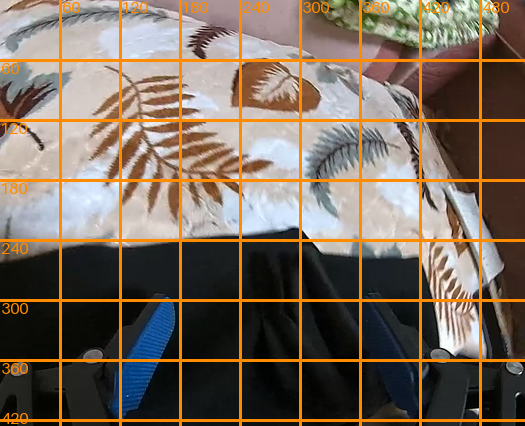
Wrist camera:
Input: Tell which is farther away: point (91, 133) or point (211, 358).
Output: point (91, 133)
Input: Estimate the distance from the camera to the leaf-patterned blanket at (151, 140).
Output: roughly 0.209 m
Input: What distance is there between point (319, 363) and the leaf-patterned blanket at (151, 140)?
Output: roughly 0.196 m
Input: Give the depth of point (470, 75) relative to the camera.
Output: roughly 0.547 m
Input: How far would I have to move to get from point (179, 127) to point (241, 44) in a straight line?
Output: roughly 0.224 m
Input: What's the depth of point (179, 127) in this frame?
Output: roughly 0.228 m
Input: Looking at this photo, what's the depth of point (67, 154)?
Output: roughly 0.167 m
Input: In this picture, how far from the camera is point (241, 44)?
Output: roughly 0.364 m
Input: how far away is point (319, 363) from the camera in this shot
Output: roughly 0.139 m
